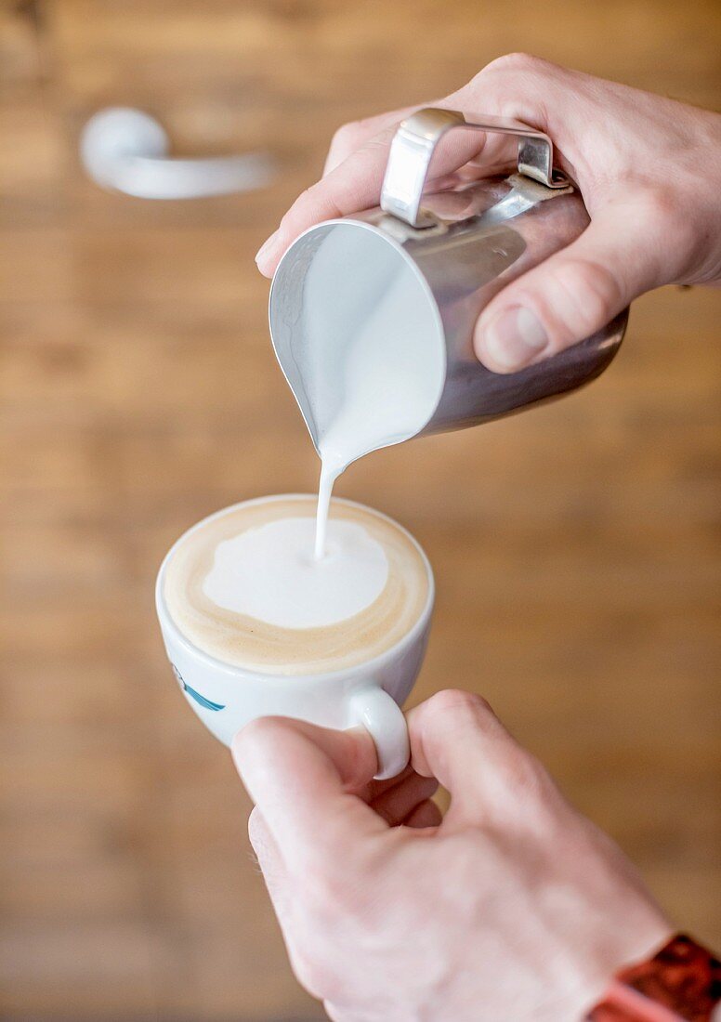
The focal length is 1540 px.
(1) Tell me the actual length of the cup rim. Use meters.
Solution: around 0.095m
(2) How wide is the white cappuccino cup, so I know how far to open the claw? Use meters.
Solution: around 0.092m
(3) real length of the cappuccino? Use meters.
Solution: around 0.095m
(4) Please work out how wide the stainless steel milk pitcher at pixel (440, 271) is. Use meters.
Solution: around 0.094m
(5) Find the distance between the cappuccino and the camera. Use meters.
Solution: around 0.547m
